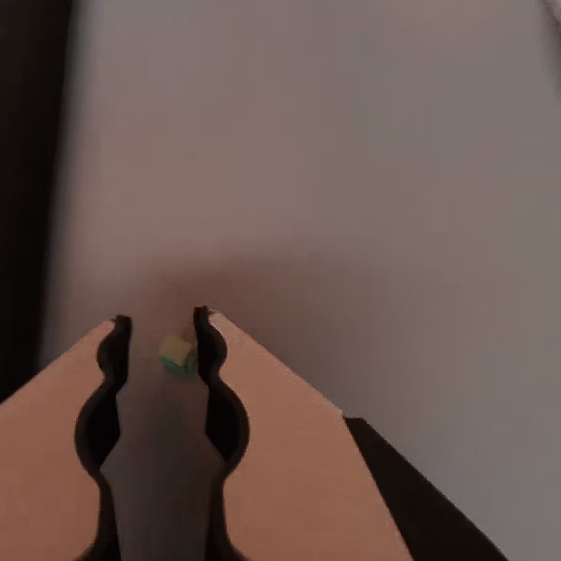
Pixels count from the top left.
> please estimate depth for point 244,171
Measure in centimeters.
About 20.9 centimeters from the camera.
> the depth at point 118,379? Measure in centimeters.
That's 12.2 centimeters.
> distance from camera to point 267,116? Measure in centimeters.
Estimated at 22.2 centimeters.
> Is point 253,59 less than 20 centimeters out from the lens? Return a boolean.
False
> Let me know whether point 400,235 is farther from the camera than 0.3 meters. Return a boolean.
False
